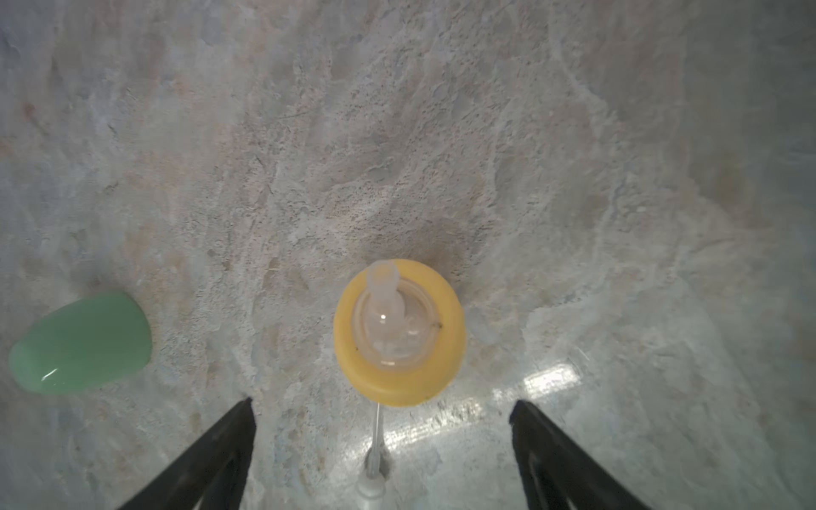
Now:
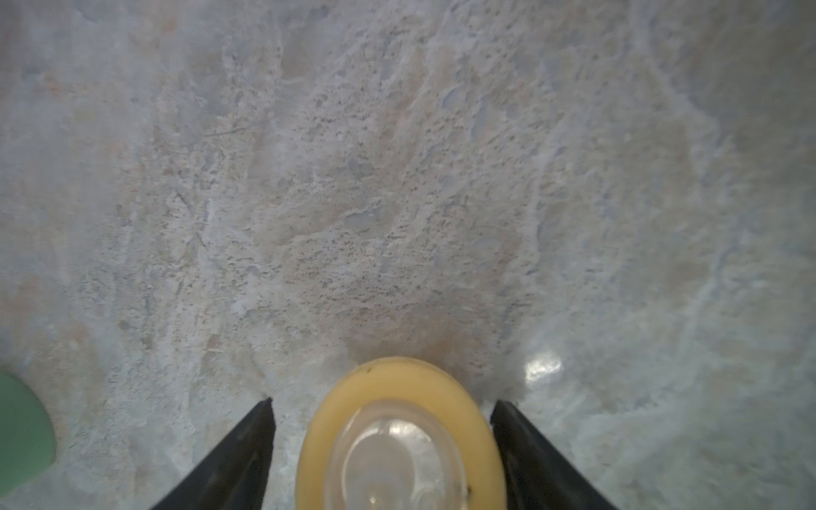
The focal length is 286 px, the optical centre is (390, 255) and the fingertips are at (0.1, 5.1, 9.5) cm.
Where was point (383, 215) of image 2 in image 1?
[393, 169]
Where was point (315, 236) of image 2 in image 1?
[348, 184]
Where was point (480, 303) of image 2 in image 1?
[458, 228]
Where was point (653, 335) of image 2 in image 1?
[574, 248]
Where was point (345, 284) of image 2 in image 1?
[367, 217]
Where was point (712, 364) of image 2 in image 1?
[615, 268]
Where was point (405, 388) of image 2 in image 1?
[404, 269]
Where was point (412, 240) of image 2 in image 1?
[412, 185]
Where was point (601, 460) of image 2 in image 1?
[543, 343]
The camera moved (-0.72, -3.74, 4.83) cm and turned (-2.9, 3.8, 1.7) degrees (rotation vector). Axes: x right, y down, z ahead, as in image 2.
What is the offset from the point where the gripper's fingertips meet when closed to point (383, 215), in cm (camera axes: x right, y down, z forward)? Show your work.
Same point in image 1: (393, 169)
Lens distortion: small, but non-square pixels can throw off triangulation
Estimated depth ≈ 10.3 cm
Right of the camera = (x − centre x) × depth ÷ focal length = (383 − 390) × 10.3 ÷ 286 = -0.3 cm
Down from the camera = (y − centre y) × depth ÷ focal length = (215 − 255) × 10.3 ÷ 286 = -1.4 cm
Offset = (right, down, depth) − fingertips = (-0.3, -1.4, 10.3) − (0.1, 5.1, 9.5) = (-0.4, -6.5, 0.8) cm
Between the fingers? no
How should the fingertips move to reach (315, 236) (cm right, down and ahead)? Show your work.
Same point in image 1: (348, 184)
Lens distortion: small, but non-square pixels can throw off triangulation
Estimated depth ≈ 10.9 cm
Right of the camera = (x − centre x) × depth ÷ focal length = (315 − 390) × 10.9 ÷ 286 = -2.9 cm
Down from the camera = (y − centre y) × depth ÷ focal length = (236 − 255) × 10.9 ÷ 286 = -0.7 cm
Offset = (right, down, depth) − fingertips = (-2.9, -0.7, 10.9) − (0.1, 5.1, 9.5) = (-3.0, -5.8, 1.4) cm
Between the fingers? no
